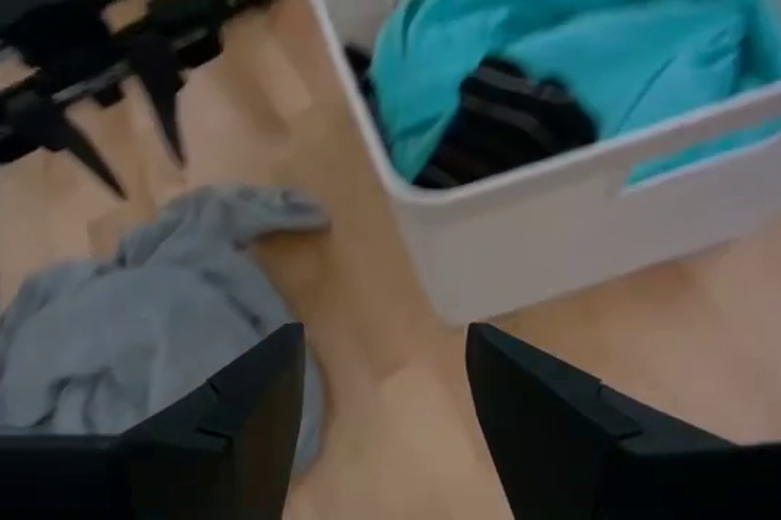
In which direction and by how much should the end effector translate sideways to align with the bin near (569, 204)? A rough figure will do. 4 in to the right.
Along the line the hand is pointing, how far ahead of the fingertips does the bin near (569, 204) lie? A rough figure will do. 5 in.
